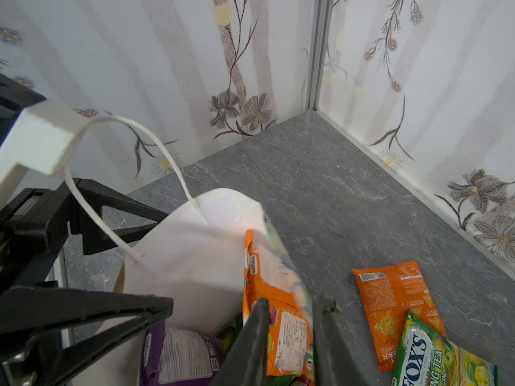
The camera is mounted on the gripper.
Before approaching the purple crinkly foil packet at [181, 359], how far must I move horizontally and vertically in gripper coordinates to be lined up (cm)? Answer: Left 9.9 cm, down 13.9 cm
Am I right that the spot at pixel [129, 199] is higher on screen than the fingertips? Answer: Yes
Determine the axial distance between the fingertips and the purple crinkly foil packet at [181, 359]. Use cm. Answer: Around 5.2 cm
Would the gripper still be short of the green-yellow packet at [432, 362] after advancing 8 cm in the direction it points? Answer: Yes
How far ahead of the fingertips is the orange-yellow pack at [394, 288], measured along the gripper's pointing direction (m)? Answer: Around 0.205 m
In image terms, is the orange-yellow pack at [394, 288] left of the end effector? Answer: No
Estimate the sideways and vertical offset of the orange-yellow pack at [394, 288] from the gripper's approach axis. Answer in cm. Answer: Right 18.8 cm, down 24.0 cm
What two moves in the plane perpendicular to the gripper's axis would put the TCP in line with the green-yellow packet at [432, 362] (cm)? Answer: Right 21.6 cm, down 28.2 cm
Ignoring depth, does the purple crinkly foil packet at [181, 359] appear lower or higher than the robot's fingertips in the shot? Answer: Lower
